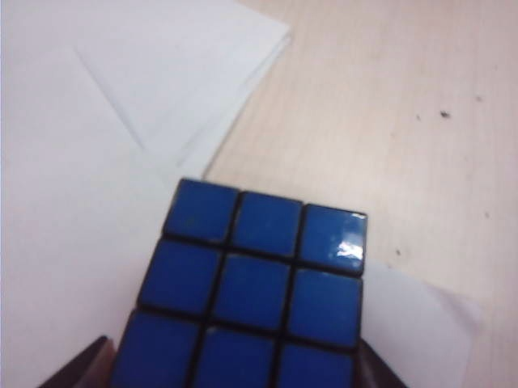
Operator: Order the paper near (419, 326) and the cube near (252, 288) by distance to the camera: which is closest? Reply in plain English.
Robot: That's the cube.
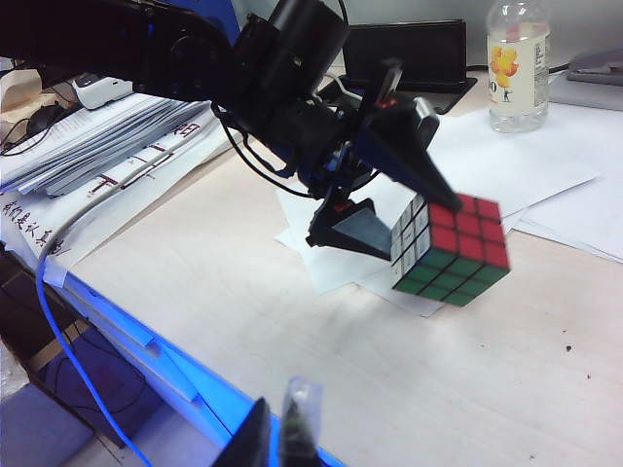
Operator: Order the bottle and the cube by distance to the camera: which is closest? Reply in plain English.
Robot: That's the cube.
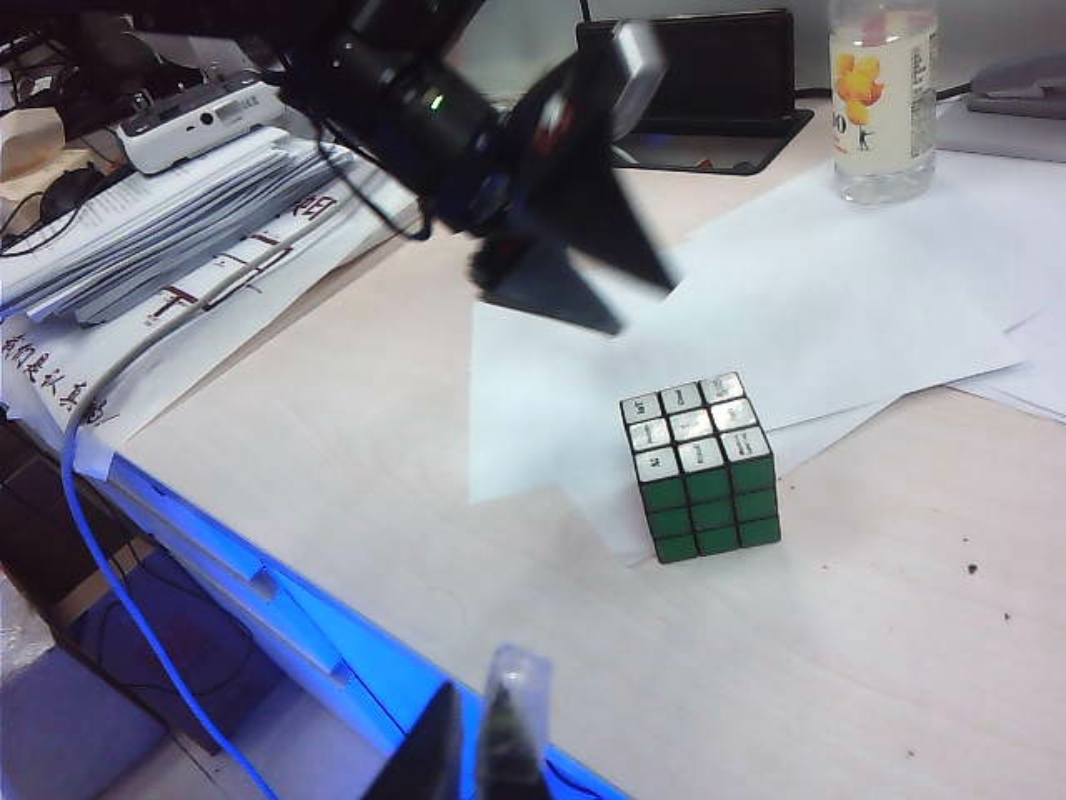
Operator: Order the bottle and the cube by distance to the camera: which is closest? Reply in plain English.
Robot: That's the cube.
